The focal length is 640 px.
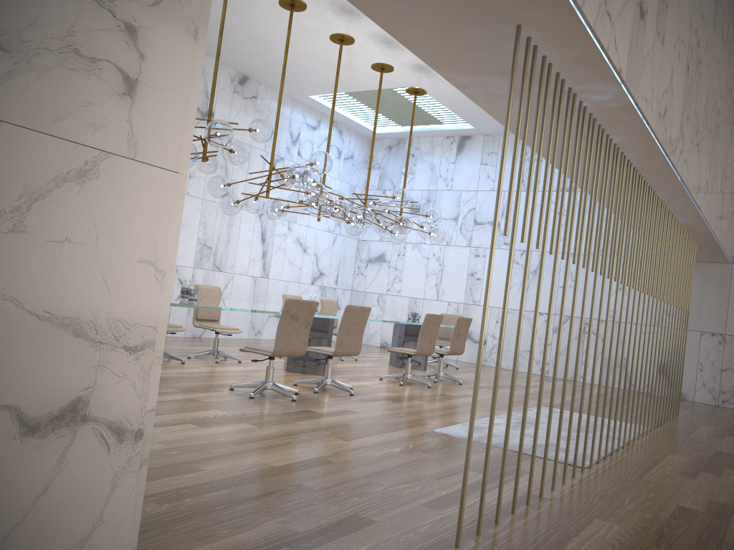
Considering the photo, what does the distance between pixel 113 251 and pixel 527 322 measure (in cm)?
1264

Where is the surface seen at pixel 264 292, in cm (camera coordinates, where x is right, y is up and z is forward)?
(-210, -36, 1295)

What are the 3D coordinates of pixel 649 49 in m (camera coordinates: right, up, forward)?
(1.84, 1.46, 4.13)

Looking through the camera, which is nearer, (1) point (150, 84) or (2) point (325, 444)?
(1) point (150, 84)

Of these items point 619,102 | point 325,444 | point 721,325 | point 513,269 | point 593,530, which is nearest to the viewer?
point 593,530

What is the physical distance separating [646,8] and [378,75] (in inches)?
298

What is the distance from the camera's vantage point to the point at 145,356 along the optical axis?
107 centimetres

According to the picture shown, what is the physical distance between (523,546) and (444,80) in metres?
9.24

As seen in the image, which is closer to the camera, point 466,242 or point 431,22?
point 431,22

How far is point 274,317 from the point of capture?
13268mm

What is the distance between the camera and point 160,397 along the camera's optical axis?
5.57 metres

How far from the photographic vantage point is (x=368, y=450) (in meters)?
4.56

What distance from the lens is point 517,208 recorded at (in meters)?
3.16

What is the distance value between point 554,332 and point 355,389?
21.2 feet

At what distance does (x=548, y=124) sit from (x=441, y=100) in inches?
305

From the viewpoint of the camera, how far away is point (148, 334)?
107cm

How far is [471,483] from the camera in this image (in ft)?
13.2

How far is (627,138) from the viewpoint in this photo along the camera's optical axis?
15.5 feet

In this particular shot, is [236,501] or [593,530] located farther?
[593,530]

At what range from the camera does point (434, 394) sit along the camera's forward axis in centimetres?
798

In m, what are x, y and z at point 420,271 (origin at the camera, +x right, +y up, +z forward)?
(1.22, 0.09, 14.53)

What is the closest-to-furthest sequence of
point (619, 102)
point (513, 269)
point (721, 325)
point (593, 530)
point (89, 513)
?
point (89, 513)
point (593, 530)
point (619, 102)
point (721, 325)
point (513, 269)

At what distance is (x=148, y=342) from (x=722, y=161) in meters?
8.96
